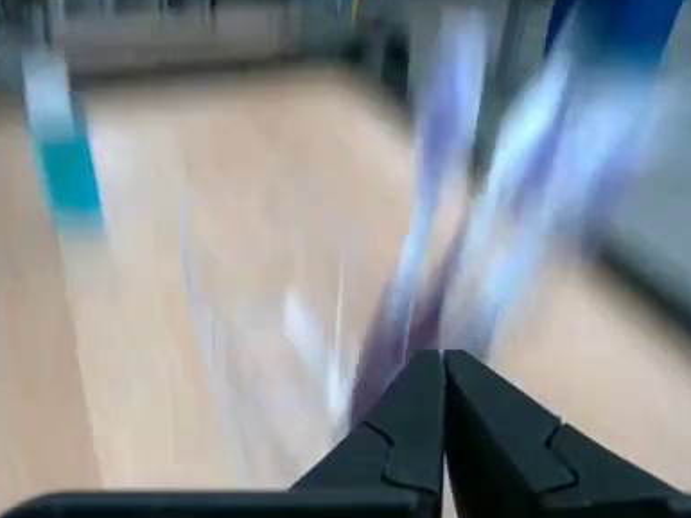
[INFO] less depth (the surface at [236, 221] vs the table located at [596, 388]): The table located at [596, 388].
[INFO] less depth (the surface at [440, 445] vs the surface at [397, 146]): The surface at [440, 445].
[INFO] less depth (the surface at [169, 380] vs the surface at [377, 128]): The surface at [169, 380].
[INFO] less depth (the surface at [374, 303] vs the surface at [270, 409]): The surface at [270, 409].
